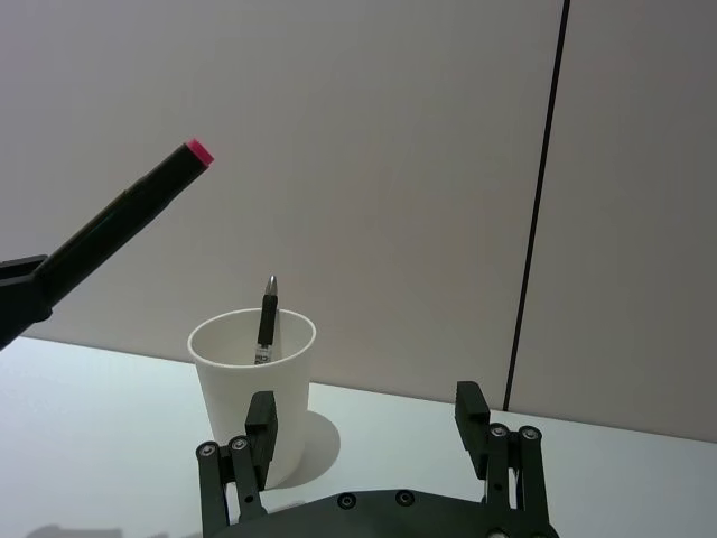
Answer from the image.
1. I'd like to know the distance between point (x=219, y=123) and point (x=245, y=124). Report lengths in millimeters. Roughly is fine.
25 mm
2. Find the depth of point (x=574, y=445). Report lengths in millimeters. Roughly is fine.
360 mm
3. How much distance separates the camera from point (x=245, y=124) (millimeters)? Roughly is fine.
373 mm
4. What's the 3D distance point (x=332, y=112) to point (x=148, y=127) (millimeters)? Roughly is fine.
172 mm
